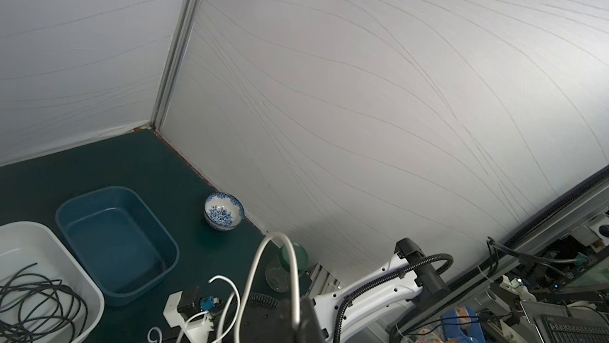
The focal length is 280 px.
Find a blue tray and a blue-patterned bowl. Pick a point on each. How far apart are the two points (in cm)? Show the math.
Blue tray: at (123, 246), depth ≈ 63.7 cm
Blue-patterned bowl: at (222, 206), depth ≈ 83.2 cm
Offset in the image plane ≈ 18.8 cm
Depth offset = 83.2 − 63.7 = 19.5 cm
Distance = √(offset in the image plane² + depth offset²) = √(18.8² + 19.5²) = 27.1 cm
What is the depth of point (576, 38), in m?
0.505
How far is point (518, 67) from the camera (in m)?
0.549
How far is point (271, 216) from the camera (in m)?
0.918
